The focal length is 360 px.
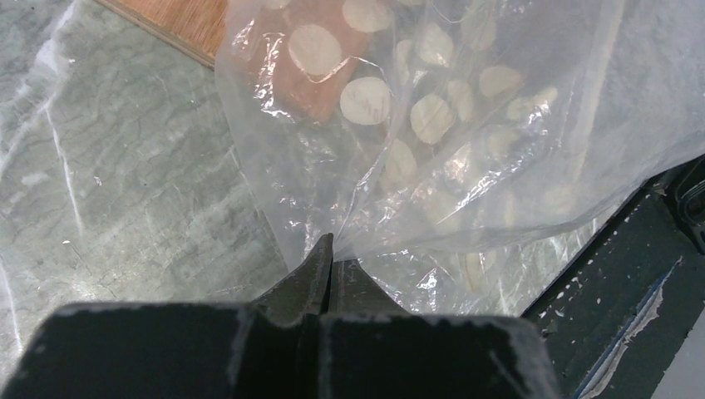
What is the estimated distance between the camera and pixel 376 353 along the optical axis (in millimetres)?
31

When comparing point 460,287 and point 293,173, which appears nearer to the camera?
point 293,173

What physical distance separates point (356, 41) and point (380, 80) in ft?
0.081

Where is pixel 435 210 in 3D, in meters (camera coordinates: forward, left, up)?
(0.189, -0.044, -0.005)

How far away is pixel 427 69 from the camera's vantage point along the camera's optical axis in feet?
0.660

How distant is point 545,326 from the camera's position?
250 millimetres

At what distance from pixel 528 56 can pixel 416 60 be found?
0.257 ft

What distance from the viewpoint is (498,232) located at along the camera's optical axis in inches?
8.57

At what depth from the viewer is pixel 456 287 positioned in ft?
0.735

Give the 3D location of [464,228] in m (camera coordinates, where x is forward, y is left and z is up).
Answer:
(0.200, -0.063, -0.015)

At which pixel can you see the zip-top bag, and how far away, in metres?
[465, 125], 0.204 metres

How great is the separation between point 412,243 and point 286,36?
0.126 meters

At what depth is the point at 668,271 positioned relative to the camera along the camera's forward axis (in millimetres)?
305

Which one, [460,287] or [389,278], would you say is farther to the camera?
[460,287]

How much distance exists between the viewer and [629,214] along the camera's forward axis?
30.2 centimetres

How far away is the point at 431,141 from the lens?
0.644 feet

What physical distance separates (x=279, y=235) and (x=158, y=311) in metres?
0.154

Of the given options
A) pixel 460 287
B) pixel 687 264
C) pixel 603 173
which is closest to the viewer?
pixel 460 287
